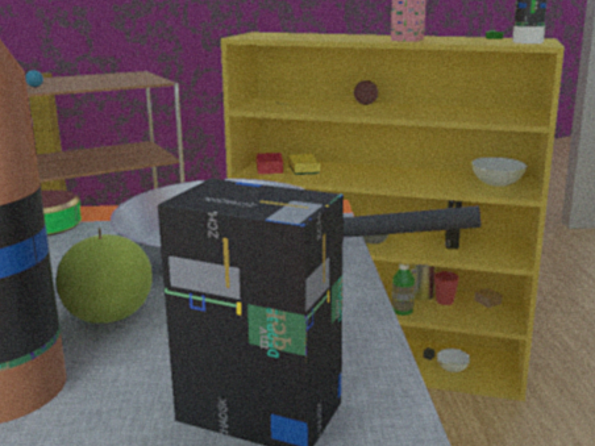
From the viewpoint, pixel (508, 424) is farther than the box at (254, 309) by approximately 137.8 cm.
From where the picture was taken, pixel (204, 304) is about 42.3 cm away.
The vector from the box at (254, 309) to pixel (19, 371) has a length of 18.2 cm.
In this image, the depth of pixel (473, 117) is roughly 172.3 cm.
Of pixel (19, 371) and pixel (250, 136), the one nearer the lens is pixel (19, 371).
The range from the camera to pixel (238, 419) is 44.3 cm.
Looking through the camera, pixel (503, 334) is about 182.7 cm away.
